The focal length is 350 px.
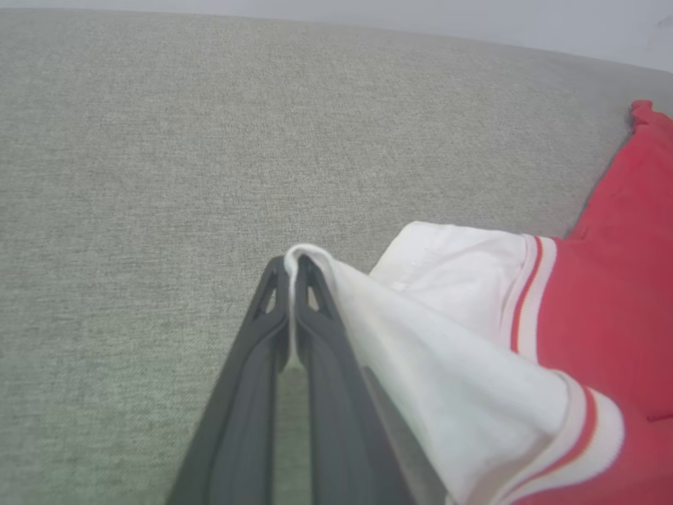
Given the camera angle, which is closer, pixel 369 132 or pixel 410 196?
pixel 410 196

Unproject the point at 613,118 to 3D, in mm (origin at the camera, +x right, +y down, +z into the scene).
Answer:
(239, -116, 299)

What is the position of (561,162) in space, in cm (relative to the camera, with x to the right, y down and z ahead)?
(15.4, -6.2, 24.1)

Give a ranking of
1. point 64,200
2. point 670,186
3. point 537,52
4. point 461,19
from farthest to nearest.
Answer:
point 461,19 → point 537,52 → point 670,186 → point 64,200

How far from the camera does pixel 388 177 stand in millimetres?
198

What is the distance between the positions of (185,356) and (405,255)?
107mm

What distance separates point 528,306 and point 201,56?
268 mm

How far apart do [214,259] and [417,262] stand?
0.309 ft

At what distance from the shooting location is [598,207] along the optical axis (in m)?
0.216

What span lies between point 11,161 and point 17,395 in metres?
0.120

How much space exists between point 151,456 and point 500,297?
0.504 ft

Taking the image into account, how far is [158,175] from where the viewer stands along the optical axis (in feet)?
0.547

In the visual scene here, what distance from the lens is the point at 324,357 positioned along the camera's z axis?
70 mm

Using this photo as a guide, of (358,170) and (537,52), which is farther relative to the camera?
(537,52)

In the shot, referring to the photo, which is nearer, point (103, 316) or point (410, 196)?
point (103, 316)

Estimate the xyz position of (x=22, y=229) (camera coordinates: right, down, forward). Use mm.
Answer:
(-138, -10, 136)

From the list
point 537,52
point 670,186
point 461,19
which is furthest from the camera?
point 461,19

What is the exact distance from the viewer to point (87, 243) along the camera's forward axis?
0.458 ft

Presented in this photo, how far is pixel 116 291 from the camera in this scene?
132 mm

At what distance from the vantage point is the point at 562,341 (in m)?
0.157

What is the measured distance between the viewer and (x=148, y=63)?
22.6cm

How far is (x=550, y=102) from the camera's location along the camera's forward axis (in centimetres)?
29.3

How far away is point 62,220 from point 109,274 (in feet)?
0.126
